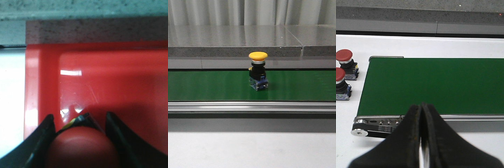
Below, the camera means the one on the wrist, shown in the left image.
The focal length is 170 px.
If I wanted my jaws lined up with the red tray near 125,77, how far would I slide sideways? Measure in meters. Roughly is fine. 0.04 meters right
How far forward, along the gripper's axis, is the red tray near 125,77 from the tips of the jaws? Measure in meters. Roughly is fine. 0.06 meters
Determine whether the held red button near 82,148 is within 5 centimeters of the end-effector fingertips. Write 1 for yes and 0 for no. 1
